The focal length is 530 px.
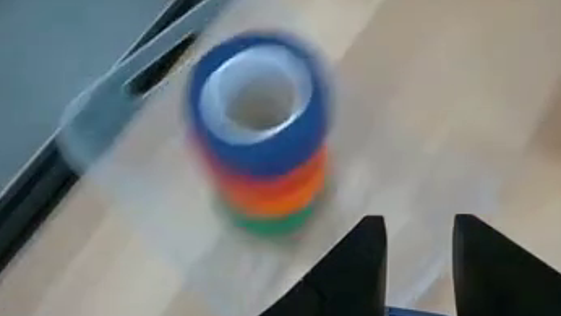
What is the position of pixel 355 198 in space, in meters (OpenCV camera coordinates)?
(0.049, 0.026, 0.336)

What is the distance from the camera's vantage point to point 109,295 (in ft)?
1.096

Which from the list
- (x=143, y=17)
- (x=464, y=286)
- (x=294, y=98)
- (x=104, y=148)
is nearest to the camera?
(x=464, y=286)

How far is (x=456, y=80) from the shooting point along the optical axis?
1.173 ft

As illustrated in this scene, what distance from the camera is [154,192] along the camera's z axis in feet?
1.162

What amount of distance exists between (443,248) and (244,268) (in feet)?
0.405

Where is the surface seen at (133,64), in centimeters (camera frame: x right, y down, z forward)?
(-9.6, -6.3, 37.1)

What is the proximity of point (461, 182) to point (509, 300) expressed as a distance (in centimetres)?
27.9

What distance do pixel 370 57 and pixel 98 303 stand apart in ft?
0.776

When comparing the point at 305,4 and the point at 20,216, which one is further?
the point at 305,4

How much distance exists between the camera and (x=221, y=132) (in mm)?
224

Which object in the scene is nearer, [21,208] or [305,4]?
[21,208]

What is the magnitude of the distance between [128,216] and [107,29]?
48.00 inches

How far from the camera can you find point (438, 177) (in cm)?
33.4

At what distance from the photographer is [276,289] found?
322mm

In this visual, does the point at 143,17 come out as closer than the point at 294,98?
No

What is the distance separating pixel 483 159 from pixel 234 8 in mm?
213

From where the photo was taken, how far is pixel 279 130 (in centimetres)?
21.9

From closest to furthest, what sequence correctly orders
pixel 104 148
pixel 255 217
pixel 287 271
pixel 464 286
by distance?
1. pixel 464 286
2. pixel 255 217
3. pixel 287 271
4. pixel 104 148

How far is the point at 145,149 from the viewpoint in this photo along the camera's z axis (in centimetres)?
36.6

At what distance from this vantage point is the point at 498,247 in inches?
3.33

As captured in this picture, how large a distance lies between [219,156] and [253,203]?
0.047 m

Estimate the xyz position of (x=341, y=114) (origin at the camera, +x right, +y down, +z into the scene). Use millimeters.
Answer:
(42, -30, 358)
